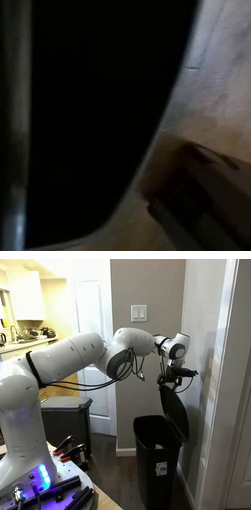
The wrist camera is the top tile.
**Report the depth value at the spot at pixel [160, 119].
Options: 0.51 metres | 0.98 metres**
0.51 metres

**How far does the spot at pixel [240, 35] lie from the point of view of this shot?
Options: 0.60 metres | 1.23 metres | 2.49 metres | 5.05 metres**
1.23 metres

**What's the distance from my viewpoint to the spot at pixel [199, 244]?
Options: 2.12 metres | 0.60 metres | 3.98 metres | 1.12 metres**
1.12 metres

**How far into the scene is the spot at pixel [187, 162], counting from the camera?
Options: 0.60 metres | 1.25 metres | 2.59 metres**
1.25 metres

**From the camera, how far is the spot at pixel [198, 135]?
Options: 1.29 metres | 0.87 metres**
1.29 metres

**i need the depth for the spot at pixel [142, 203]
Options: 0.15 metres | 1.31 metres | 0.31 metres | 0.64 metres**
1.31 metres

